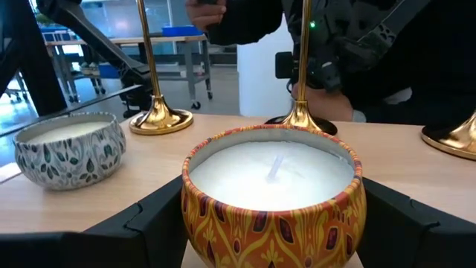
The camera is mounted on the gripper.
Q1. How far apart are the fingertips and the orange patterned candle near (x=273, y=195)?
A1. about 3.3 cm

